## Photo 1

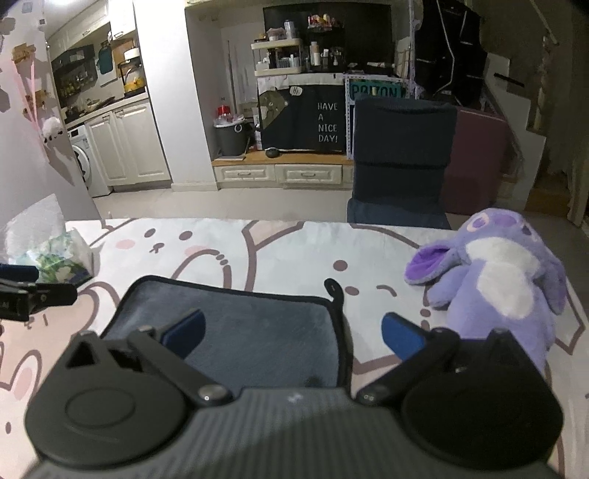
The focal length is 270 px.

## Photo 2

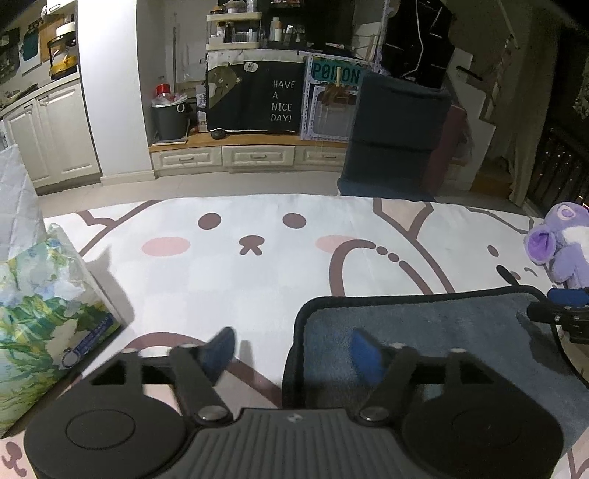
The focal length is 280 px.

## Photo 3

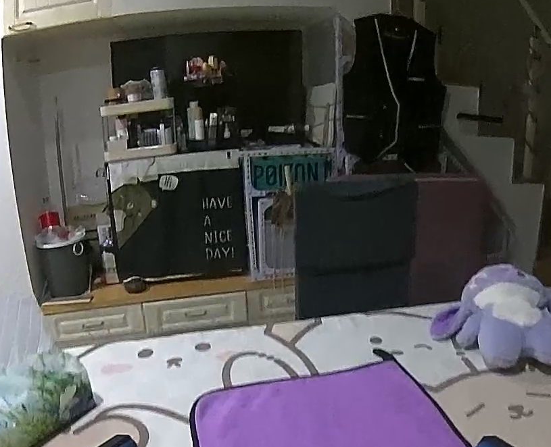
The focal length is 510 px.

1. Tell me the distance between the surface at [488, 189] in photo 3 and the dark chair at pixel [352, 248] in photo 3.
Approx. 1.32 meters.
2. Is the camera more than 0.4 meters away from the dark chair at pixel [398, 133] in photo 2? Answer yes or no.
Yes.
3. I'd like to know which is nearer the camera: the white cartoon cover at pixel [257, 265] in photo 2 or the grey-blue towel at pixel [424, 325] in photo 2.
The grey-blue towel.
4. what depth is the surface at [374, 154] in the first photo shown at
Approx. 0.92 meters.
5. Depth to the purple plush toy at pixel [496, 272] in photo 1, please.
Approx. 0.24 meters.
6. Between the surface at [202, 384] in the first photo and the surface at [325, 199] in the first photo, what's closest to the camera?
The surface at [202, 384] in the first photo.
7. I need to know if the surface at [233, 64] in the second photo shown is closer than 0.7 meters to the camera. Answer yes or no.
No.
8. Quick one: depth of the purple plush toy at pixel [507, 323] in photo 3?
Approx. 0.64 meters.
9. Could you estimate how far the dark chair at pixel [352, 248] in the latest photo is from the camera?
Approx. 1.45 meters.
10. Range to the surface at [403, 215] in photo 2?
Approx. 0.31 meters.
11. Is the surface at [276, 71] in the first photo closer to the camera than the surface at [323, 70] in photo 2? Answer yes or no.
No.
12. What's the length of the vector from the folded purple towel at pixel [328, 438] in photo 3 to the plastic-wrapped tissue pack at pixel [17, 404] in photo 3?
Approx. 0.36 meters.
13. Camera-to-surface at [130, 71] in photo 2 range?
Approx. 1.11 meters.
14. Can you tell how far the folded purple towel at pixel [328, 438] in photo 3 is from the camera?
Approx. 0.52 meters.
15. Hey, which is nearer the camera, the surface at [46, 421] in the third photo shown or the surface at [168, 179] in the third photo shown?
The surface at [46, 421] in the third photo shown.
